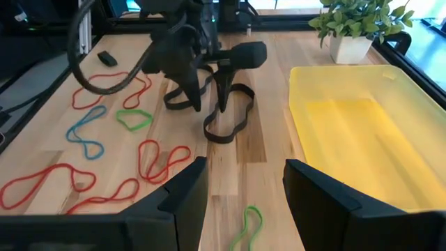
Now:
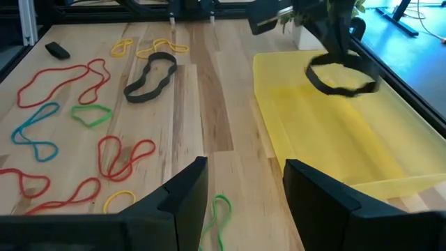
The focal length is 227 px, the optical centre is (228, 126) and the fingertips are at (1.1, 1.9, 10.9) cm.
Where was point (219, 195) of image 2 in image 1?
[250, 206]
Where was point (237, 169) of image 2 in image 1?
[269, 182]
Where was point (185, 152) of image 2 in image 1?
[218, 160]
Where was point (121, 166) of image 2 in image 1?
[158, 169]
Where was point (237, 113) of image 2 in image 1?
[271, 125]
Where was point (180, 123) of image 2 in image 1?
[215, 132]
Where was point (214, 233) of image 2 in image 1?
[244, 245]
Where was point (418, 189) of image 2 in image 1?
out of view
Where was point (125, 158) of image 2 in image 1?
[162, 162]
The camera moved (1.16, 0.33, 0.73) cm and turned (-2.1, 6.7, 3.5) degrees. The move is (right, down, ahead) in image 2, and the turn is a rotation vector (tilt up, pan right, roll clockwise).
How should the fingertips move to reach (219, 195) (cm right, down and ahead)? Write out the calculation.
Match in image 1: (250, 206)
Lens distortion: small
Without the rotation = (250, 206) rotated by (2.1, -6.7, -3.5) degrees = (228, 196)
Shift in x = 228 - 219 = 9 px, too small to triangulate
Estimated depth ≈ 27.4 cm
Right of the camera = (x - centre x) * depth / focal length = (219 - 228) * 27.4 / 227 = -1.1 cm
Down from the camera = (y - centre y) * depth / focal length = (195 - 126) * 27.4 / 227 = 8.3 cm
From the fingertips = (right, down, depth) - fingertips = (-1.1, 8.3, 27.4) - (1.1, 1.9, 10.9) = (-2.2, 6.4, 16.5) cm
Between the fingers? no
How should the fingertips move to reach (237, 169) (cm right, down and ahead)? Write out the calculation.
Match in image 1: (269, 182)
Lens distortion: small
Without the rotation = (269, 182) rotated by (2.1, -6.7, -3.5) degrees = (245, 171)
Shift in x = 245 - 237 = 8 px, too small to triangulate
Estimated depth ≈ 30.0 cm
Right of the camera = (x - centre x) * depth / focal length = (237 - 228) * 30.0 / 227 = 1.2 cm
Down from the camera = (y - centre y) * depth / focal length = (169 - 126) * 30.0 / 227 = 5.7 cm
From the fingertips = (right, down, depth) - fingertips = (1.2, 5.7, 30.0) - (1.1, 1.9, 10.9) = (0.1, 3.8, 19.1) cm
Between the fingers? no
